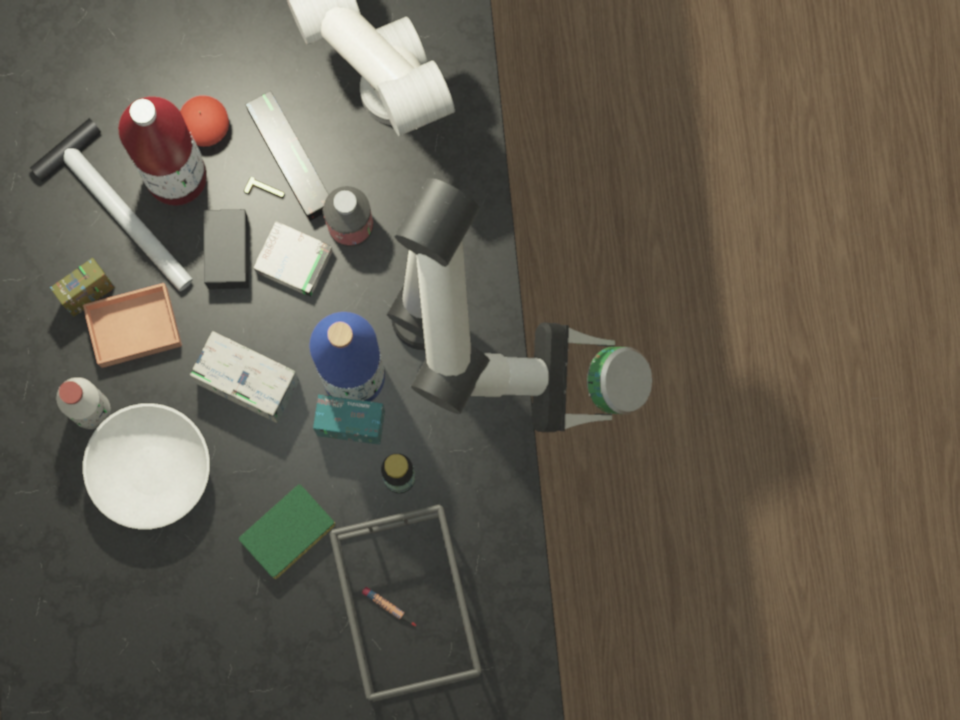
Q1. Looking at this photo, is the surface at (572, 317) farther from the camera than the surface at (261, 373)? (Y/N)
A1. Y.

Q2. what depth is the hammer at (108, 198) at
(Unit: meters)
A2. 2.93

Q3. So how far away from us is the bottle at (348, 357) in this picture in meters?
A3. 2.65

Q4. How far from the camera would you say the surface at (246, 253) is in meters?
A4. 2.92

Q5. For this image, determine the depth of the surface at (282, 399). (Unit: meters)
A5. 2.85

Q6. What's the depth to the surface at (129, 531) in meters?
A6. 2.88

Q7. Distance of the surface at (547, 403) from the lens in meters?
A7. 2.55

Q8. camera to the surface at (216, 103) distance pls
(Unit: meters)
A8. 2.93

